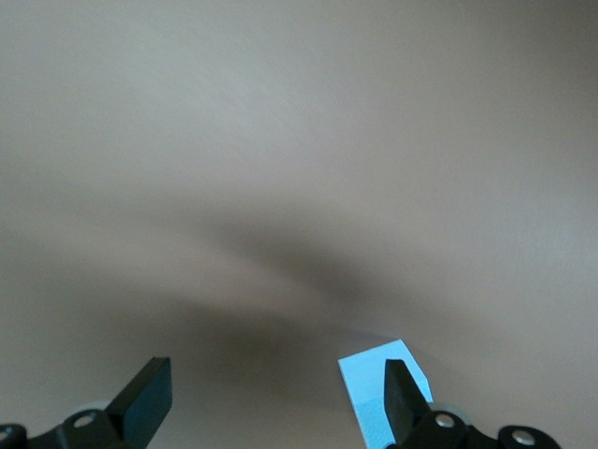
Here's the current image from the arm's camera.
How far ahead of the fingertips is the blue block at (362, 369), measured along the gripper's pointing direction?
Around 9.6 centimetres to go.
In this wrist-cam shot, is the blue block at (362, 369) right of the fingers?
yes
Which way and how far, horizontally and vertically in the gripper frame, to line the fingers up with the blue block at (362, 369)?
Move 5.4 centimetres right and 5.0 centimetres down.
